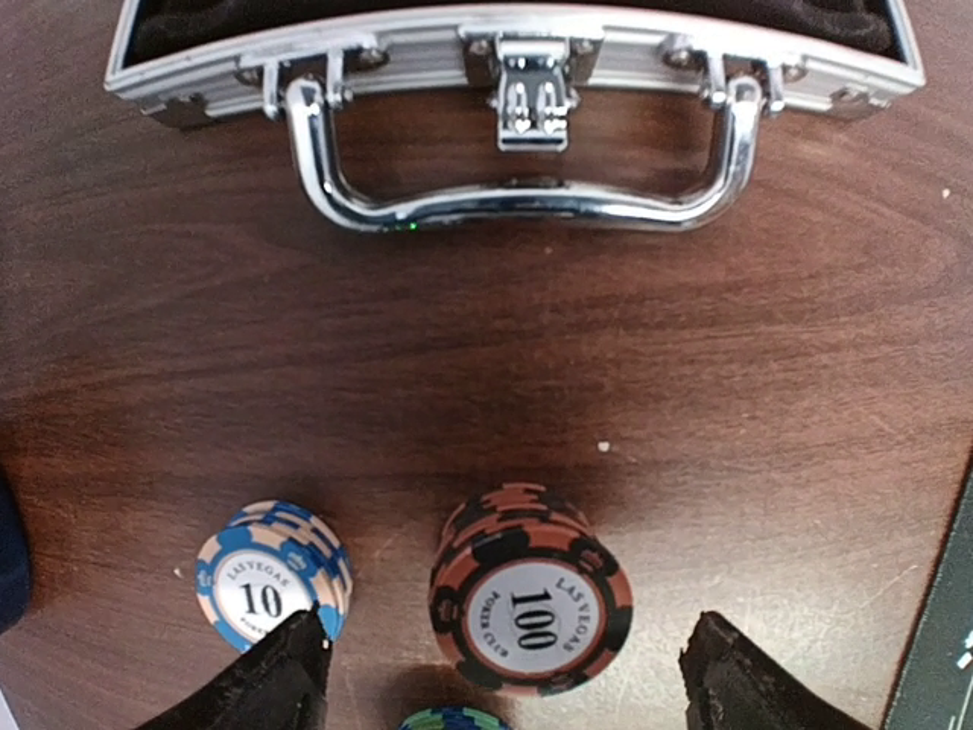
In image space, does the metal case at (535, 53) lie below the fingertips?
No.

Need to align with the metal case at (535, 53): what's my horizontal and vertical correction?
To aim the arm at the metal case at (535, 53), jog it 0.2 inches to the right and 4.3 inches up.

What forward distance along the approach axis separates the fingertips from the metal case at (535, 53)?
The approach-axis offset between the TCP and the metal case at (535, 53) is 1.7 inches.

